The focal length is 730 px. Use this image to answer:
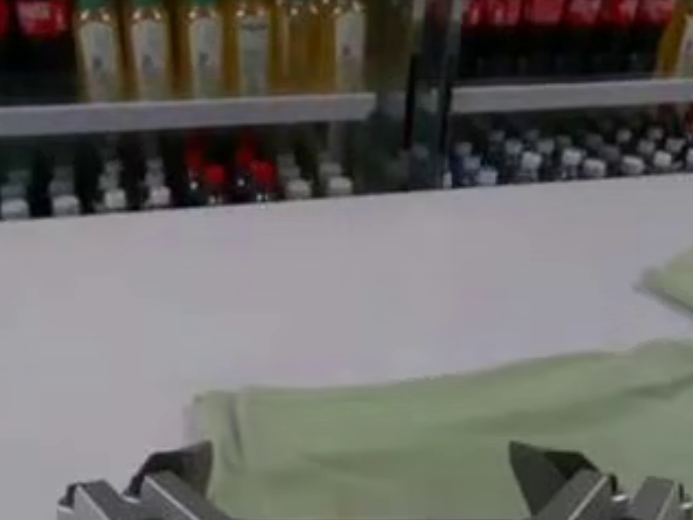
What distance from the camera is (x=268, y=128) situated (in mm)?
1283

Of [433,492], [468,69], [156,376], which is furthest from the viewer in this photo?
[468,69]

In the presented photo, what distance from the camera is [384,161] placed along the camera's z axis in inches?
44.90

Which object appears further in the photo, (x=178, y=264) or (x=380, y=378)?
(x=178, y=264)

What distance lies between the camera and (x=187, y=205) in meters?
1.132

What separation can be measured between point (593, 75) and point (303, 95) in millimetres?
511

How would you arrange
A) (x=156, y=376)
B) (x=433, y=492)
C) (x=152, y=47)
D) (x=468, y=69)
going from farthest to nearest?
(x=468, y=69)
(x=152, y=47)
(x=156, y=376)
(x=433, y=492)

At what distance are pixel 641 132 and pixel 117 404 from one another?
1.392 metres

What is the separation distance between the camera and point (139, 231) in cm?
53.7

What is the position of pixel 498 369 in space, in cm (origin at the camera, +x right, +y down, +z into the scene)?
(8.8, 6.3, 42.0)

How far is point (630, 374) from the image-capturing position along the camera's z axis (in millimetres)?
422

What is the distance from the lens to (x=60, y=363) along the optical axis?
398 mm

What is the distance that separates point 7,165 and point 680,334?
1.064m

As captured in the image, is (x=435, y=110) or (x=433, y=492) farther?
(x=435, y=110)

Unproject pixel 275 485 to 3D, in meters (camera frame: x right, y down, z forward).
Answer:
(-0.033, 0.104, 0.331)

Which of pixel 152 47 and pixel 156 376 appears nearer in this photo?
pixel 156 376

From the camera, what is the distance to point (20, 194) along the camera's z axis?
1.090 m

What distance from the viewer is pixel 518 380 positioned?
1.344ft

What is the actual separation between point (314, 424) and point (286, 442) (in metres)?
0.019

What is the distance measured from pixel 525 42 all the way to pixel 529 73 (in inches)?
2.08

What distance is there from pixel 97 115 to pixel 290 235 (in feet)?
1.910

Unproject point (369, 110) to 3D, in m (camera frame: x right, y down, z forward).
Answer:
(0.035, -0.229, 1.129)

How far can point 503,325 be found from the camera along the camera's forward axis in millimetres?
460
